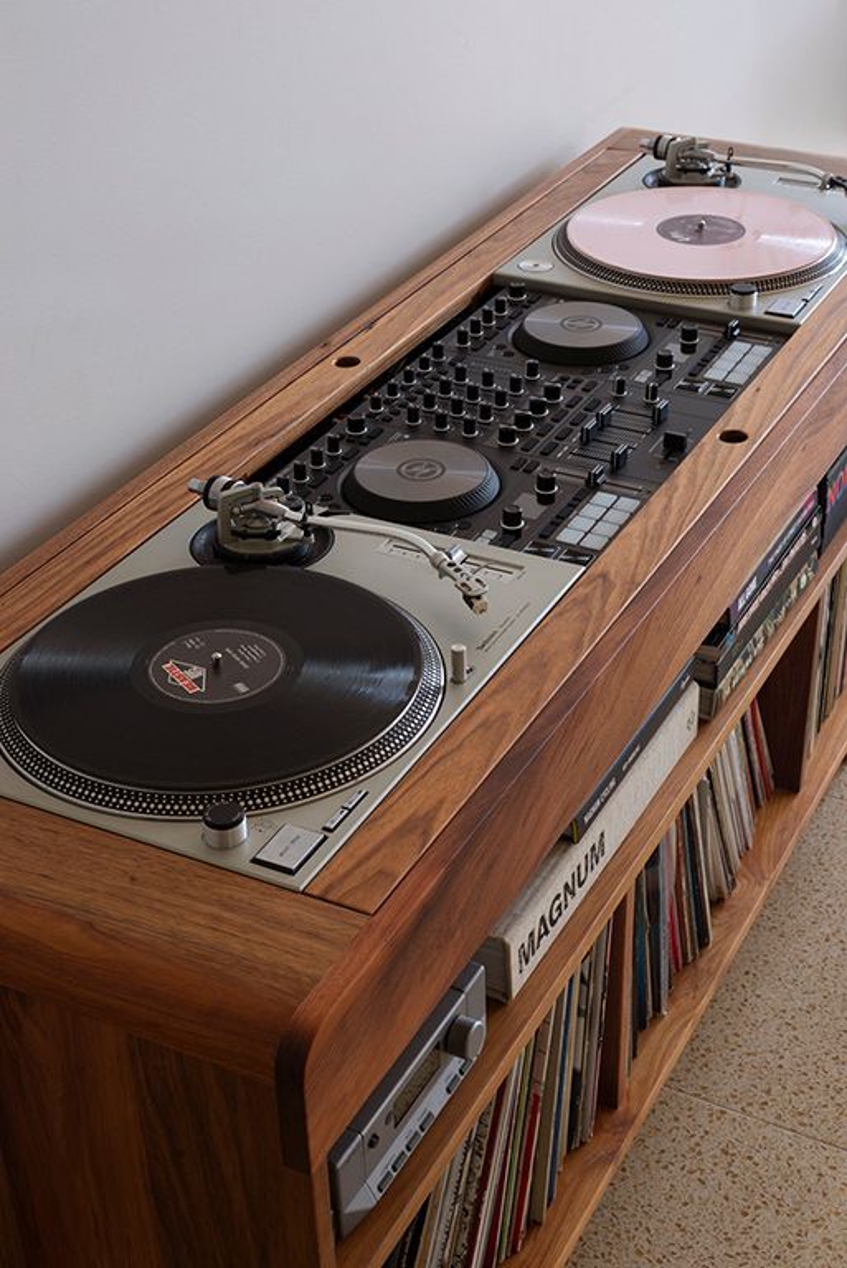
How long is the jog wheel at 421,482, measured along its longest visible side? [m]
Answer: About 0.136 m.
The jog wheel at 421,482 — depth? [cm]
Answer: About 224.1 cm.
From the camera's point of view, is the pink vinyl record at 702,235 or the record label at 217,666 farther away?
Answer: The pink vinyl record.
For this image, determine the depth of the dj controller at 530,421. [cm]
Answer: About 235.3 cm.
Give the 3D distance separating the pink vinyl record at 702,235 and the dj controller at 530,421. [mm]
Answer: About 432 mm.
